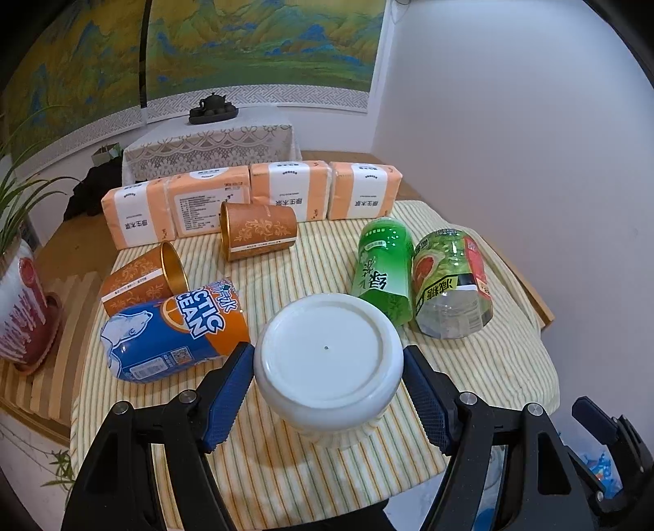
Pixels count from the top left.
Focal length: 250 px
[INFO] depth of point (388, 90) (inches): 53
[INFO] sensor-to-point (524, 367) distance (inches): 9
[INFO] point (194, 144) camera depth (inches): 30
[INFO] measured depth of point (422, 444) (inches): 7
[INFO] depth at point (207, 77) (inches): 40
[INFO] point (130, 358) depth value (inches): 5
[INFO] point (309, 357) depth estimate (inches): 4
